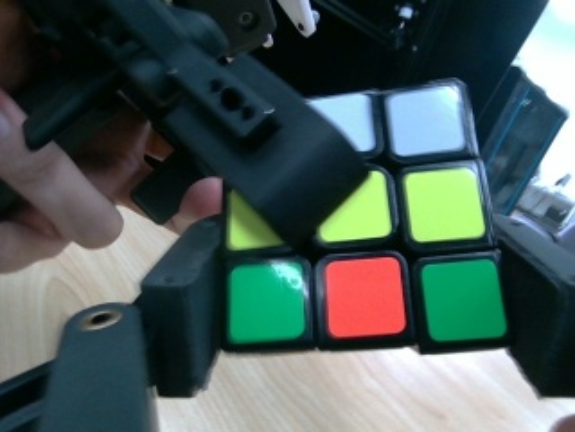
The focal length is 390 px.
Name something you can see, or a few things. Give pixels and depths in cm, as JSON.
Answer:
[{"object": "cube", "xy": [363, 261], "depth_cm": 7.8}]

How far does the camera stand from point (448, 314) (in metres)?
0.074

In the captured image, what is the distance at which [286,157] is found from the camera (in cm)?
8.2

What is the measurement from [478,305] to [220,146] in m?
0.063

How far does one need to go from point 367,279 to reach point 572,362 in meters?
0.038

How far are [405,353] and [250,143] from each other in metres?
0.321

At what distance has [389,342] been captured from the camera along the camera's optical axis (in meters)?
0.074

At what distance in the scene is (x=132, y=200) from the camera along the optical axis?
15.7 cm

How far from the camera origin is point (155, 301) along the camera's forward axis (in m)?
0.069

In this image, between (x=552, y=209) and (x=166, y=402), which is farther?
(x=552, y=209)

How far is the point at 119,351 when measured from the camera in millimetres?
59

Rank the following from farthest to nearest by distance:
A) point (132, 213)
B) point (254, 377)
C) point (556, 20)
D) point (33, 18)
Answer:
point (556, 20), point (132, 213), point (254, 377), point (33, 18)

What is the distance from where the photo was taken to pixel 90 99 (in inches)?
4.43

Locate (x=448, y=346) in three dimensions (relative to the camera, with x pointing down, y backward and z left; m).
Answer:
(0.025, -0.073, -0.031)

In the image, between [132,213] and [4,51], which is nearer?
[4,51]

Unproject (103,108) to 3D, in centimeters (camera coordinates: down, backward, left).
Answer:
(-3.5, -13.1, 5.9)

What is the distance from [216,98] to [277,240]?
0.032 m

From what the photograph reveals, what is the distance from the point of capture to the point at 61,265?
30.2cm
